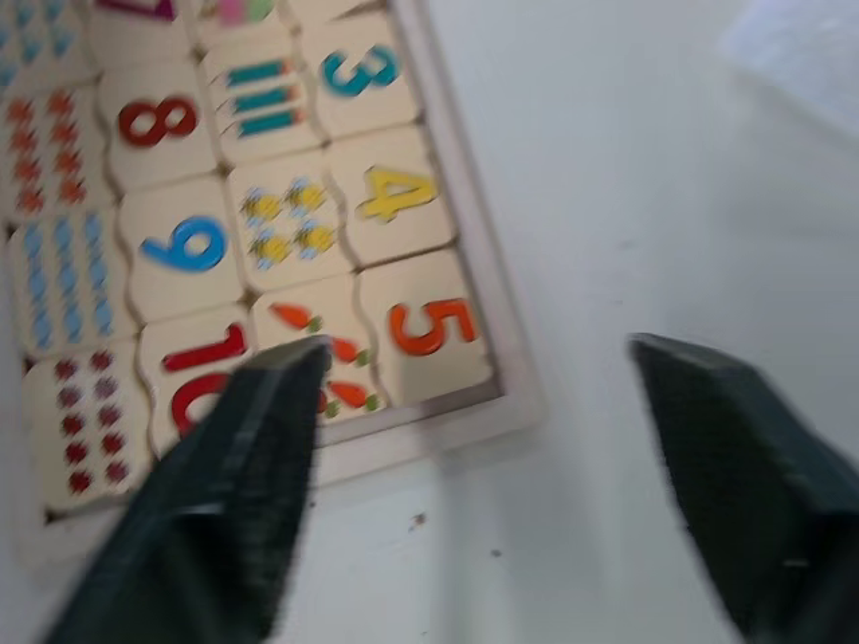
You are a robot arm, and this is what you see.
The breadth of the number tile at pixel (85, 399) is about 29 millimeters.
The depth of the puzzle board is 136 millimeters.
